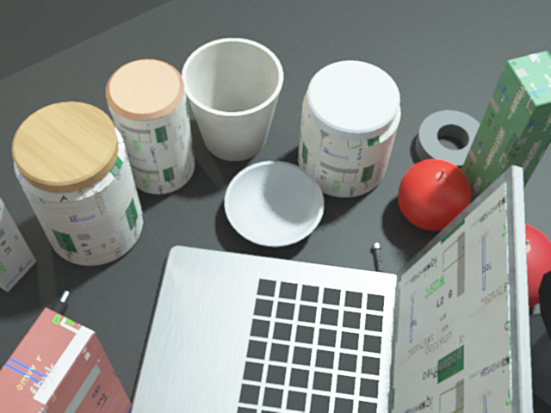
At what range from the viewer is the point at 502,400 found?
0.430 metres

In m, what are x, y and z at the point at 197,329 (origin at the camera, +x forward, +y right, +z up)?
(0.622, -0.066, -0.104)

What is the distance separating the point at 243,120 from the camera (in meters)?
0.654

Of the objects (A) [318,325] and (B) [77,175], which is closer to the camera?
(B) [77,175]

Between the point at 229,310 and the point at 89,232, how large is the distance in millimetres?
134

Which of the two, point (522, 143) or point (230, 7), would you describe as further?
point (230, 7)

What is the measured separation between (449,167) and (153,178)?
26.8 centimetres

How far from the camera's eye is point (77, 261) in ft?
2.148

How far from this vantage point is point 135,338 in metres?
0.630

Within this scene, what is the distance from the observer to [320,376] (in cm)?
60.3

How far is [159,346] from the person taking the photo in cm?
61.4

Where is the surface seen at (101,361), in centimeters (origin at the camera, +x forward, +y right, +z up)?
(49.0, -11.6, -10.3)

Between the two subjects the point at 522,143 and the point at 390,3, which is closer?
the point at 522,143

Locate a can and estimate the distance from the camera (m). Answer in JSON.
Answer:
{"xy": [152, 124], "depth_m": 0.609}

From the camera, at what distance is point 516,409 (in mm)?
414

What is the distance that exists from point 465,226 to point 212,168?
0.276 meters

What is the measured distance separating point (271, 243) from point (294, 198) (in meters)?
0.067

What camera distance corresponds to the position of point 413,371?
0.561m
